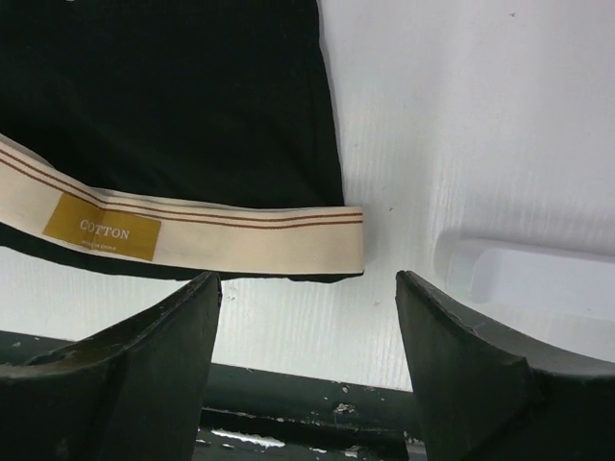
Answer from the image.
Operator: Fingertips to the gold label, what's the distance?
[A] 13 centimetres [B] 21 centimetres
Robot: A
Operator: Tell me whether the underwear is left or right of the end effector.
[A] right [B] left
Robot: B
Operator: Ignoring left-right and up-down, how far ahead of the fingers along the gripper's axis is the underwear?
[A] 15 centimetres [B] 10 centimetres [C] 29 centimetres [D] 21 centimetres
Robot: B
